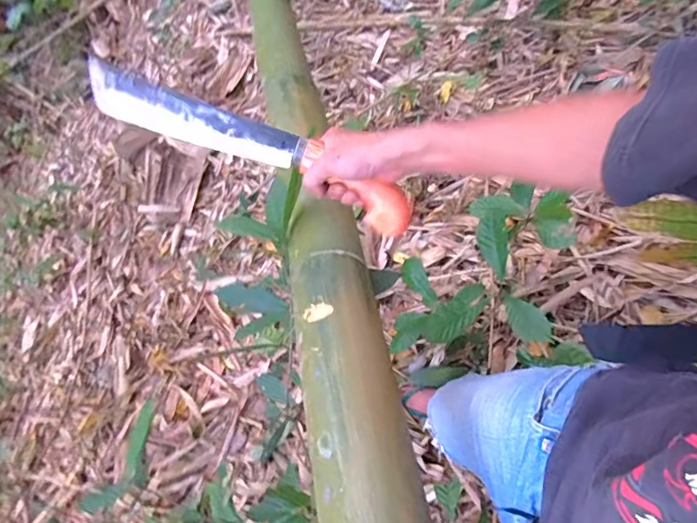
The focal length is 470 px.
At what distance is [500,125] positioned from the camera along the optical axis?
0.428 metres

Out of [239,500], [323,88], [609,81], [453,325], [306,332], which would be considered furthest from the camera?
[323,88]

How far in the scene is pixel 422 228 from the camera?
170.1cm

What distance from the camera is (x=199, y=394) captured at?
166.1 centimetres

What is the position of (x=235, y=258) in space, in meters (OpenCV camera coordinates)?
(-0.477, -0.011, 1.975)

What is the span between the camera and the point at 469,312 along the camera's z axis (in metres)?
0.922

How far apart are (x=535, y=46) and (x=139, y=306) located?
2.012 meters

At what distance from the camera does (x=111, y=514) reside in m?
1.378

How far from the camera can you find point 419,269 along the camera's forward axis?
1.268 metres

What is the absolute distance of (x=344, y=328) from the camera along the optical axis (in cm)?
65.6

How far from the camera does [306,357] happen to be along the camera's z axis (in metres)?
0.653

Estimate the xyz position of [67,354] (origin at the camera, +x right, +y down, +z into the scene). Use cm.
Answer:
(-125.8, 41.8, 209.8)

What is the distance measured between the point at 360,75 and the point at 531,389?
2.199 meters

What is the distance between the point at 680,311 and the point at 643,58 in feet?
3.342

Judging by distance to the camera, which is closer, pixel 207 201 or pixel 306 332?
pixel 306 332

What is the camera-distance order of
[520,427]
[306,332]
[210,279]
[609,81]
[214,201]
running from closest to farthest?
1. [520,427]
2. [306,332]
3. [609,81]
4. [210,279]
5. [214,201]

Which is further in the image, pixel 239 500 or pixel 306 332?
pixel 239 500

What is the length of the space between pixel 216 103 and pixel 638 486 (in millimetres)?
2591

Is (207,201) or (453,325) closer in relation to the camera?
(453,325)

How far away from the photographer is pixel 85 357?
1.973 m

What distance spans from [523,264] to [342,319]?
0.858 m

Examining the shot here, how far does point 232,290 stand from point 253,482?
2.576 feet

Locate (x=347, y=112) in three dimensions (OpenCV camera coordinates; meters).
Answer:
(-0.006, -0.721, 2.268)
